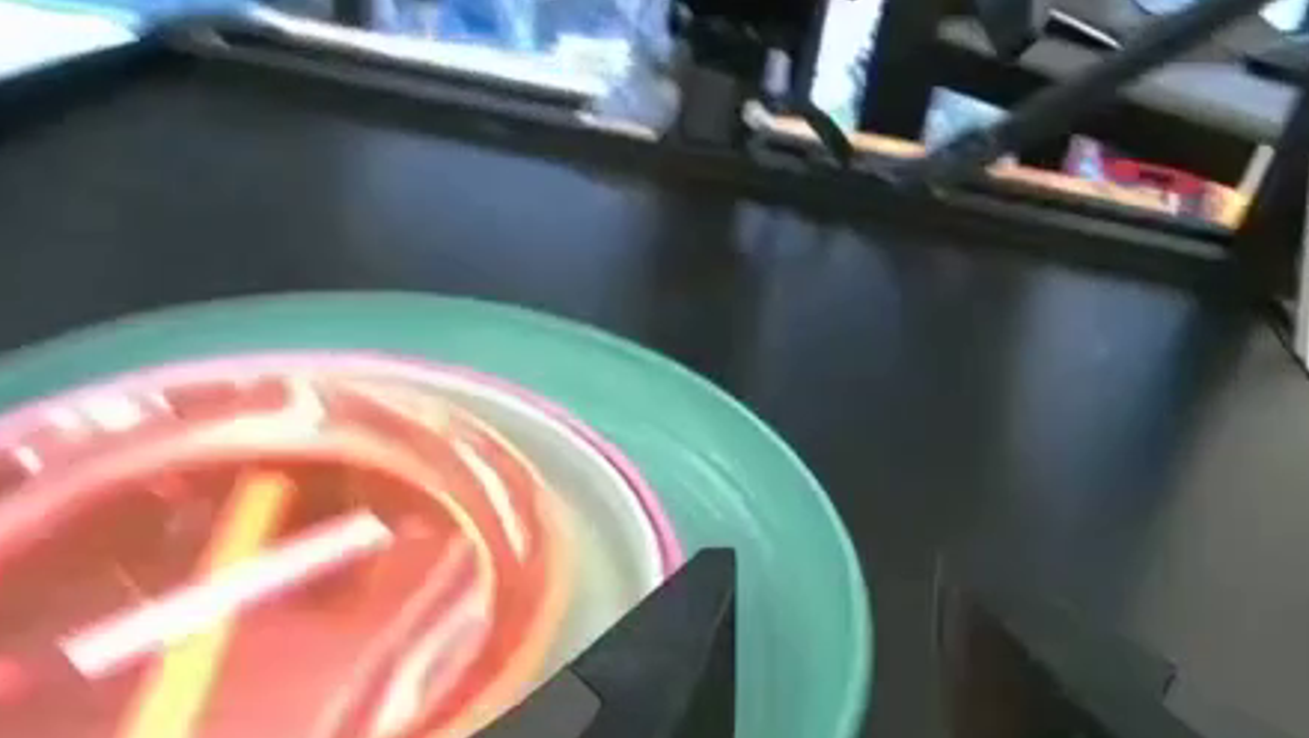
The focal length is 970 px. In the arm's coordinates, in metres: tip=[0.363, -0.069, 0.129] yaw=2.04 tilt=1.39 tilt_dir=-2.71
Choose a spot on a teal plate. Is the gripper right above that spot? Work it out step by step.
Teal plate: at (739, 492)
Spot straight below the gripper: below the picture
Error right in the picture ≈ 0.008 m
Error up in the picture ≈ 0.156 m
Picture right, in the arm's axes = (cos(yaw), sin(yaw)) = (cos(2.04), sin(2.04)) = (-0.452, 0.892)
Picture up, in the arm's axes = (-sin(yaw), cos(yaw)) = (-0.892, -0.452)
Move = error right * picture right + error up * picture up = 0.008 * (-0.452, 0.892) + 0.156 * (-0.892, -0.452) = (-0.143, -0.063) m
New position = tip + move = (0.363, -0.069) + (-0.143, -0.063) = (0.220, -0.132) m
Length of the move = sqrt((-0.143)^2 + (-0.063)^2) = 0.156 m
Lined up (within 0.02 m)? 0.156 >= 0.02, so no
